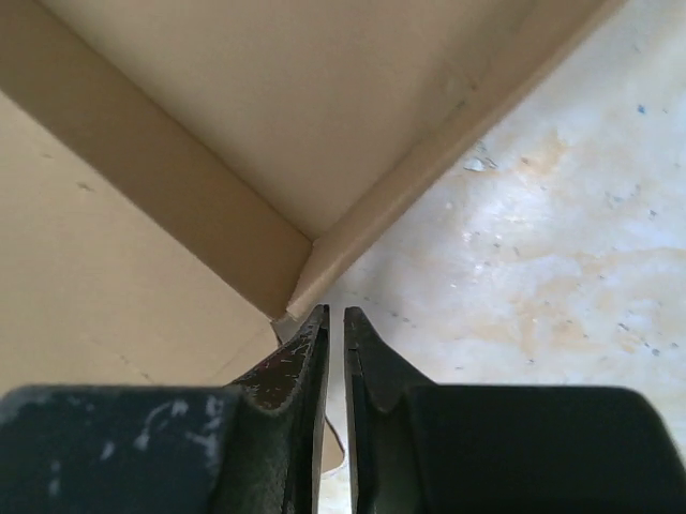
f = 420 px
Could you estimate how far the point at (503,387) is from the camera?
3.4 cm.
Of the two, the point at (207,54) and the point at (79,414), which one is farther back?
The point at (207,54) sits farther back.
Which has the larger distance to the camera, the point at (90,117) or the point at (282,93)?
The point at (282,93) is further.
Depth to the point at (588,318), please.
Estimated at 19.1 cm.
